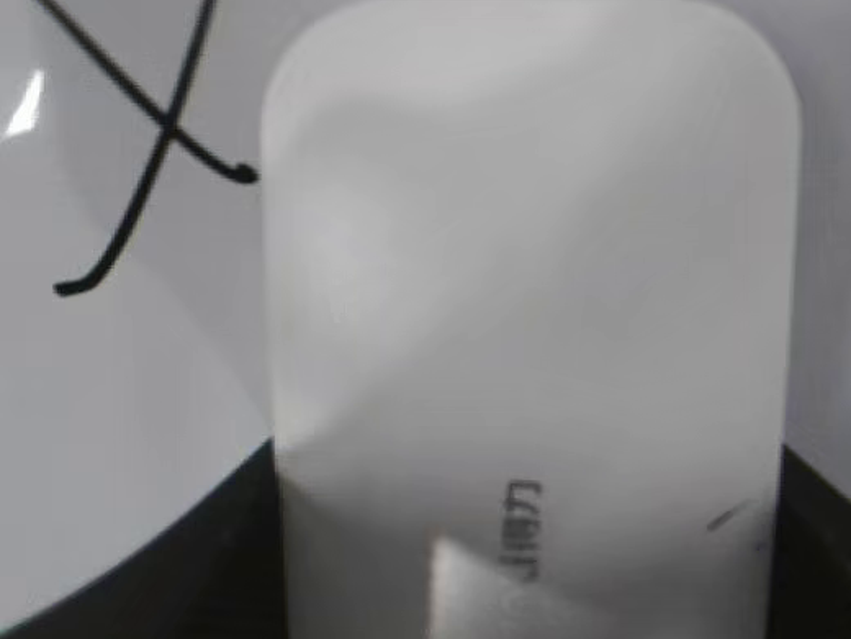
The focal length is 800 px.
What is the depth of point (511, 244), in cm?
9.1
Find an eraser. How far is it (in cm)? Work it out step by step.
Location: (526, 274)
Edges: (270, 364), (786, 364)
Size in the image = 786 - 270 = 516 px
Physical size ≈ 6.1 cm
Depth = focal length · physical size / size in the image = 800 · 6.1 / 516 = 9.5 cm
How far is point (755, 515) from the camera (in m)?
0.096
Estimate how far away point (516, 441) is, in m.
0.094
